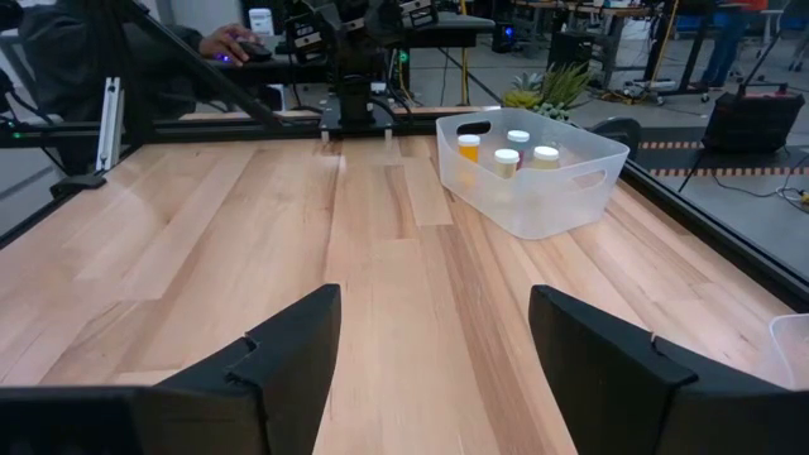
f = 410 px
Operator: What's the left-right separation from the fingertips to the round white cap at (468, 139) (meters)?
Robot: right by 0.069 m
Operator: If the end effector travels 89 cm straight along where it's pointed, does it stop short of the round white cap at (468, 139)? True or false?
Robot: false
